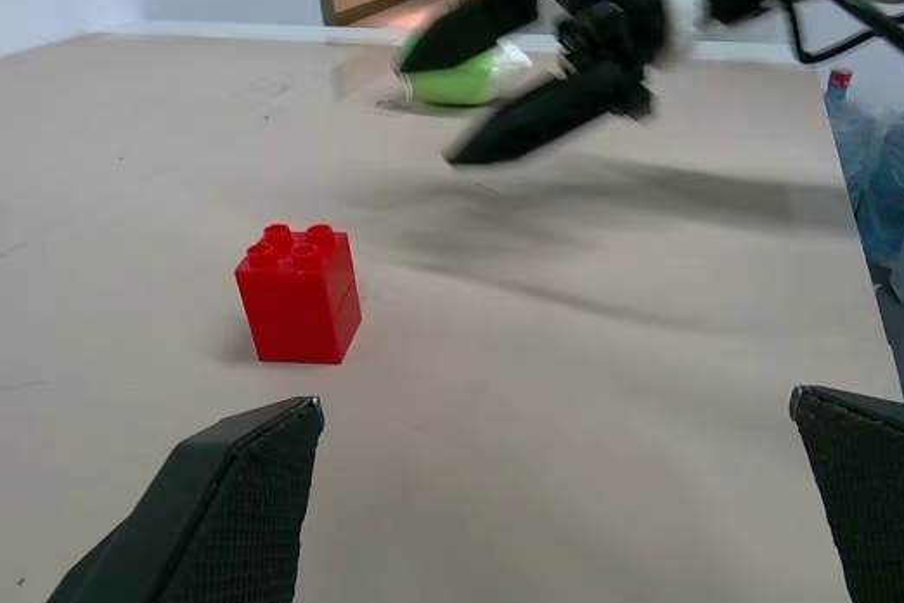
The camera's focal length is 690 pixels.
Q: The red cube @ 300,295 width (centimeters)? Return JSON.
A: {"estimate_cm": 4.1}
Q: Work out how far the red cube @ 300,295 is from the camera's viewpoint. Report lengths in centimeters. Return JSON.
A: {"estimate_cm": 22.2}
